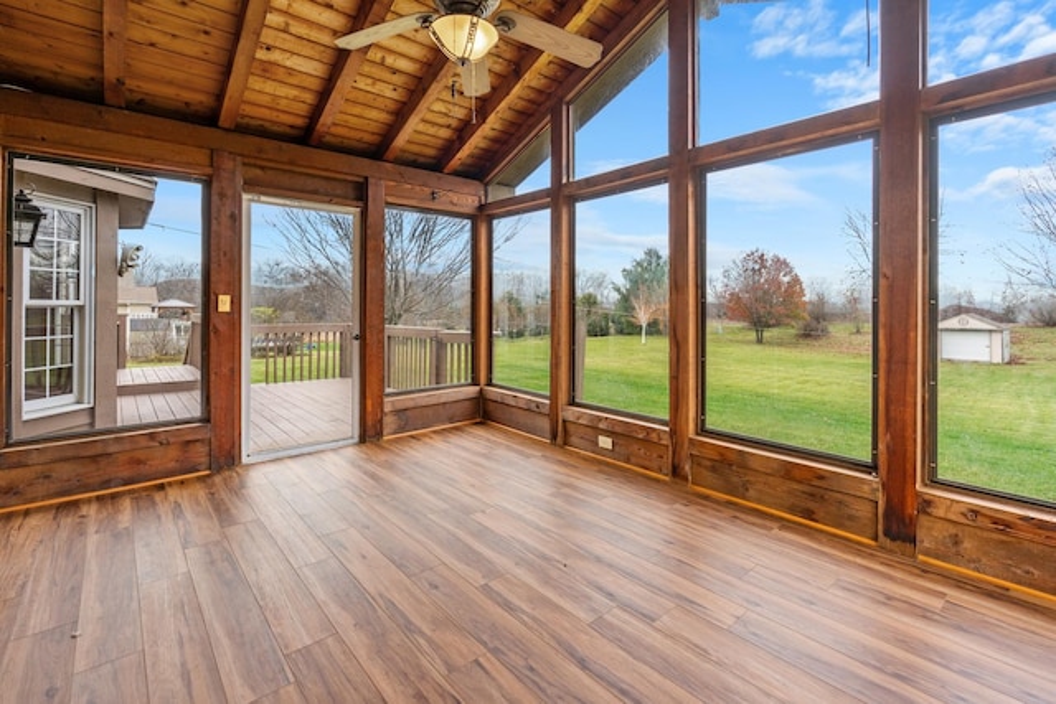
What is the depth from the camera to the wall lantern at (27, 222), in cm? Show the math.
Edge pixels: (25, 190), (22, 247)
True size across the view ≈ 37.5 cm
Size in pixels = √((25 − 22)² + (247 − 190)²) = 57 px
Focal length ≈ 490 px
Depth = focal length × true size ÷ size in pixels = 490 × 37.5 ÷ 57 = 322.4 cm
